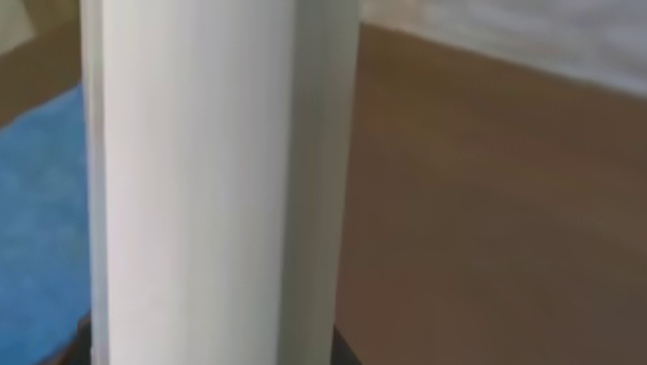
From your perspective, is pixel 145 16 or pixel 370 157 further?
pixel 370 157

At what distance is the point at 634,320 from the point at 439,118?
21.7 cm

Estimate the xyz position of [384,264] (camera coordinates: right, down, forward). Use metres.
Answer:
(0.037, 0.053, 0.446)

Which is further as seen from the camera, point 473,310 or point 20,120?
point 20,120

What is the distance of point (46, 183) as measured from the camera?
1.837 feet

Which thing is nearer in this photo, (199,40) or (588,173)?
(199,40)

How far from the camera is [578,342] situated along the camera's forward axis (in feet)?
1.28

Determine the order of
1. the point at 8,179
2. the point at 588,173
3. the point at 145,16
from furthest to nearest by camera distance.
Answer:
the point at 8,179
the point at 588,173
the point at 145,16

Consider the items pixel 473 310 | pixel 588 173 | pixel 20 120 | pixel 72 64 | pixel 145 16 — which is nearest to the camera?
pixel 145 16

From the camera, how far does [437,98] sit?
1.892 ft

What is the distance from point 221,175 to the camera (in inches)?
2.12

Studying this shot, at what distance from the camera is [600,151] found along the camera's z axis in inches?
19.74

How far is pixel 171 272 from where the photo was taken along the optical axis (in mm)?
56

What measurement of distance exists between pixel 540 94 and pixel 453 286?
213 millimetres

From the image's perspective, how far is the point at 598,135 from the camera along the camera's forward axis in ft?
1.69

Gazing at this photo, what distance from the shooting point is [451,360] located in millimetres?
389

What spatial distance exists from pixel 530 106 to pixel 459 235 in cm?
15.4

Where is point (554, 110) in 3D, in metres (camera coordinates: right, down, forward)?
(0.176, -0.058, 0.544)

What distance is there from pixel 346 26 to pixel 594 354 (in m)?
0.37

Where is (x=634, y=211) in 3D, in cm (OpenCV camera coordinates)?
(19.2, 1.6, 45.6)

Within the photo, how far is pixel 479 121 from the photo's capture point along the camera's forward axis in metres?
0.55

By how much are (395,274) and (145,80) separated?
0.40 m

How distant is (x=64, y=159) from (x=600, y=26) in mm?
467
